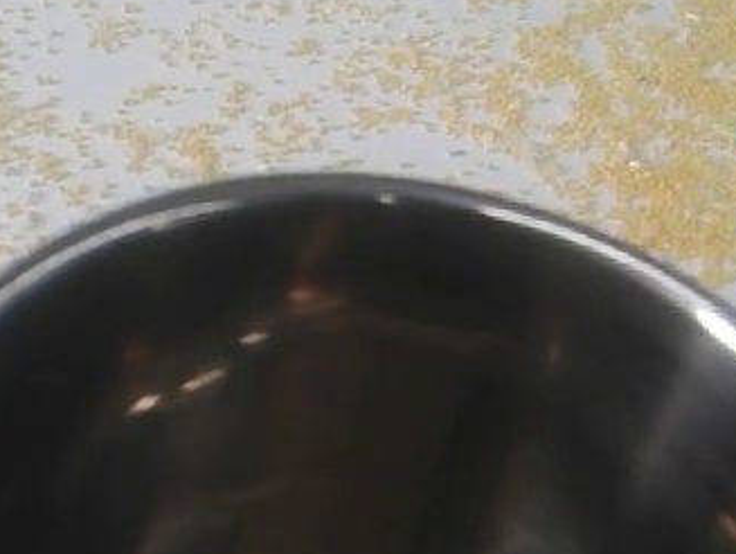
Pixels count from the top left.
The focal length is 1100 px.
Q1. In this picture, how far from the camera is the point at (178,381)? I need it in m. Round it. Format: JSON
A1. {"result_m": 0.11}

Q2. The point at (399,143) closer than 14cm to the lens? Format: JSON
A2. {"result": false}

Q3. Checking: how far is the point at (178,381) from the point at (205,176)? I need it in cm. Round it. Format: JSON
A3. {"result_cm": 11}

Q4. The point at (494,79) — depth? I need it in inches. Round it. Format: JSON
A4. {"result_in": 10}

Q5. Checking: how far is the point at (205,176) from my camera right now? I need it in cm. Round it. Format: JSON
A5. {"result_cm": 21}

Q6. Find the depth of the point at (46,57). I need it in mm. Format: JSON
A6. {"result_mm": 235}

